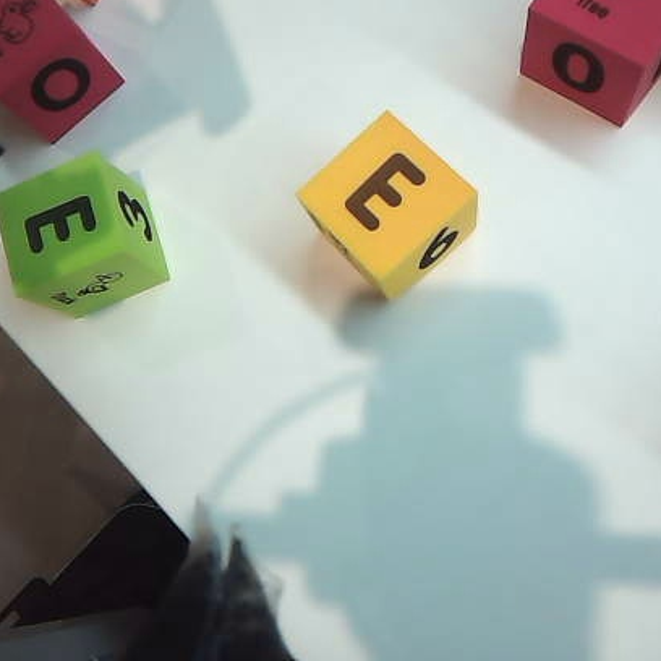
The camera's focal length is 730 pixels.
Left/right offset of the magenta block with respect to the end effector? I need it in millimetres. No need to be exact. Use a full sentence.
The left/right gap between the gripper fingers and the magenta block measures 114 millimeters to the left.
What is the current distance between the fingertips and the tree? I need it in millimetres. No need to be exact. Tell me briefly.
Measured from the fingertips, the tree is 260 millimeters away.
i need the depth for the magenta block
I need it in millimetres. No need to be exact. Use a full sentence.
The distance between the lens and the magenta block is 338 millimeters.
